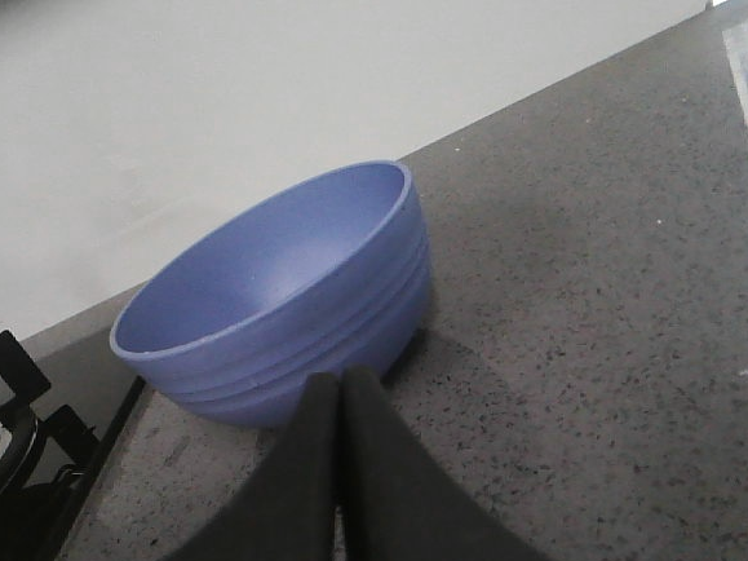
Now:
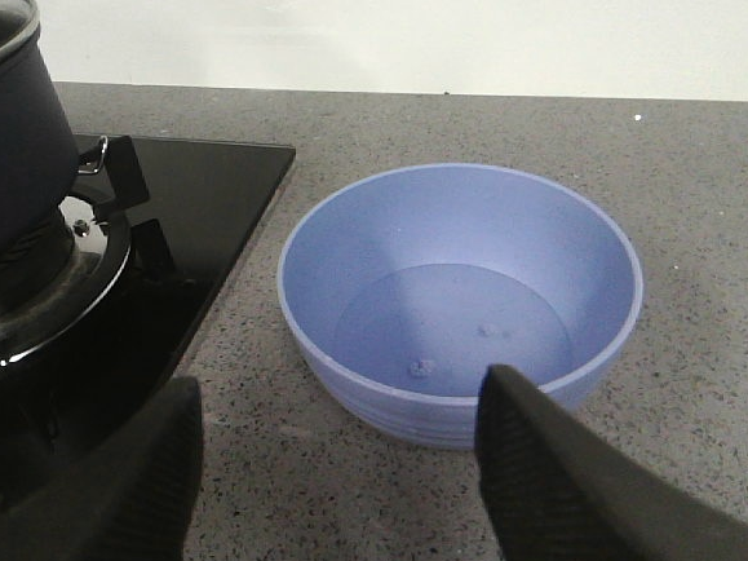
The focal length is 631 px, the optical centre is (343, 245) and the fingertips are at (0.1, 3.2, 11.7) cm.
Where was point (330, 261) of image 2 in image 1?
[189, 323]
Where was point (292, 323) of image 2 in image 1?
[137, 355]
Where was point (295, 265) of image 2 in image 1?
[138, 326]
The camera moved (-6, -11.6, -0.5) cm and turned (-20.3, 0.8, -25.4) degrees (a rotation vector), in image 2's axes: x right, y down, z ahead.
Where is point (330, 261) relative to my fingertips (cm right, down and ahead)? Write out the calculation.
In image 1: (189, 323)
Lens distortion: small
With the camera's turn undone = (189, 323) rotated by (20.3, -0.8, 25.4) degrees = (205, 24)
Disparity in y = 24 - 261 = -237 px
Pixels from centre = 24 - 245 = -221 px
Depth = (focal length × move down - pixels from centre × move ahead) / disparity = (631 × (-11.6) - (-221) × (-0.5)) / (-237) = (-7319.6 - 110.5) / (-237) = -7430.1 / (-237) = 31.4 cm
Right of the camera = (x - centre x) × depth / focal length = (330 - 343) × 31.4 / 631 = -0.6 cm
Down from the camera = (y - centre y) × depth / focal length = (261 - 245) × 31.4 / 631 = 0.8 cm
From the fingertips = (right, down, depth) - fingertips = (-0.6, 0.8, 31.4) - (0.1, 3.2, 11.7) = (-0.7, -2.4, 19.7) cm
Between the fingers? no
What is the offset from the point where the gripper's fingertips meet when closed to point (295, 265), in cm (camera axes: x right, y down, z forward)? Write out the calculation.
In image 1: (138, 326)
Lens distortion: small
With the camera's turn undone = (138, 326) rotated by (20.3, -0.8, 25.4) degrees = (154, 3)
Disparity in y = 3 - 265 = -262 px
Pixels from centre = 3 - 245 = -242 px
Depth = (focal length × move down - pixels from centre × move ahead) / disparity = (631 × (-11.6) - (-242) × (-0.5)) / (-262) = (-7319.6 - 121) / (-262) = -7440.6 / (-262) = 28.4 cm
Right of the camera = (x - centre x) × depth / focal length = (295 - 343) × 28.4 / 631 = -2.2 cm
Down from the camera = (y - centre y) × depth / focal length = (265 - 245) × 28.4 / 631 = 0.9 cm
From the fingertips = (right, down, depth) - fingertips = (-2.2, 0.9, 28.4) - (0.1, 3.2, 11.7) = (-2.3, -2.3, 16.7) cm
Between the fingers? no
